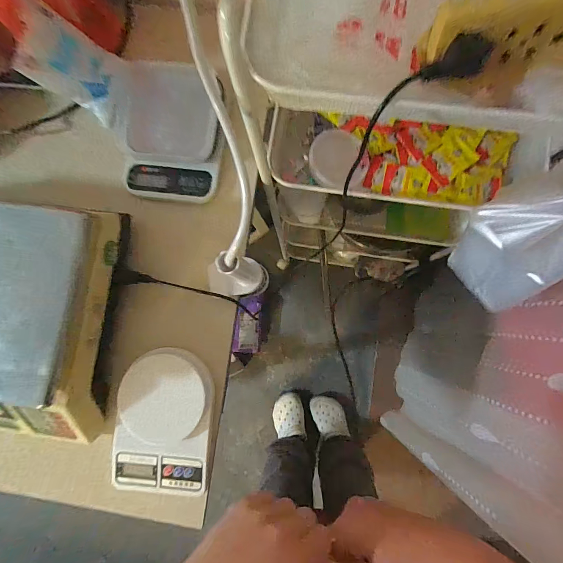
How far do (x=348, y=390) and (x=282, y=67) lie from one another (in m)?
1.113

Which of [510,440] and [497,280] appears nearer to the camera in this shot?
[497,280]

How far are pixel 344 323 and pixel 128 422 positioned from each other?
0.913 metres

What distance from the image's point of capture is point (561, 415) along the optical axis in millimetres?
523

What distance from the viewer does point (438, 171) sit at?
1.688 feet

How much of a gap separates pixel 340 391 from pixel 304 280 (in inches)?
17.10

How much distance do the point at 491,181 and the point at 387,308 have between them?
71.2 cm

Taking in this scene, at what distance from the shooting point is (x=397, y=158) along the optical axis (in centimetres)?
53.5

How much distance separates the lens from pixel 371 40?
0.964ft

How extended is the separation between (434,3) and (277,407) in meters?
1.134

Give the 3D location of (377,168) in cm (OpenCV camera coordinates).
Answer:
(15.9, -18.7, 53.5)

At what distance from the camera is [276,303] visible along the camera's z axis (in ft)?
4.028

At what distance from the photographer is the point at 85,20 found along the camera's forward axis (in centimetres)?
49.6

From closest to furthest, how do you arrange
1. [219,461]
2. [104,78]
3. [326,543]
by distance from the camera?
[326,543] < [104,78] < [219,461]

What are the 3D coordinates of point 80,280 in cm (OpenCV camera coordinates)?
(-23.9, -0.1, 38.5)

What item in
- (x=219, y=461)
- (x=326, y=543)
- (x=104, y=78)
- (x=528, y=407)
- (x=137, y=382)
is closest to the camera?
(x=326, y=543)

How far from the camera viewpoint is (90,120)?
1.716 feet

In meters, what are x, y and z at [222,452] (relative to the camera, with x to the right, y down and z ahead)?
(-0.206, 0.591, 1.120)

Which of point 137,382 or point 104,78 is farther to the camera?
point 104,78

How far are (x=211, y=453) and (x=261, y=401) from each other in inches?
30.22

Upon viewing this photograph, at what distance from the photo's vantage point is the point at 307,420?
114.8cm

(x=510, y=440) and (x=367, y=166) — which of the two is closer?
(x=367, y=166)

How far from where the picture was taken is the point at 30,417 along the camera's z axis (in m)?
0.430
